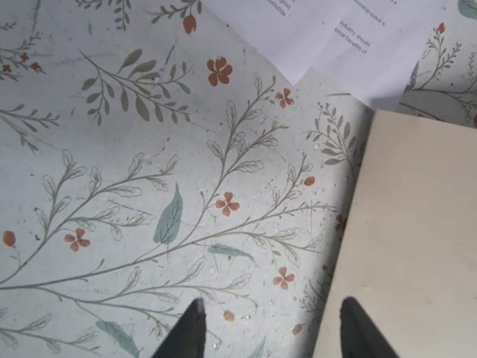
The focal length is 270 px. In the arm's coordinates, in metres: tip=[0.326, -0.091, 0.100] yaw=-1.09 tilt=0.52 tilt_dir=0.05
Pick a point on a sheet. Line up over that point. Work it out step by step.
Sheet: pixel (376, 44)
Where the gripper would land: (238, 241)
Error right in the image ≈ 0.099 m
Error up in the image ≈ 0.128 m
Image right, in the arm's axes = (cos(yaw), sin(yaw)) = (cos(-1.09), sin(-1.09)) = (0.462, -0.887)
Image up, in the arm's axes = (-sin(yaw), cos(yaw)) = (0.887, 0.462)
Move = error right * image right + error up * image up = 0.099 * (0.462, -0.887) + 0.128 * (0.887, 0.462) = (0.159, -0.029) m
Goal = tip + move = (0.326, -0.091) + (0.159, -0.029) = (0.485, -0.120) m
Length of the move = sqrt(0.159^2 + (-0.029)^2) = 0.162 m
Lined up to begin with (within 0.02 m)? 0.162 >= 0.02, so no
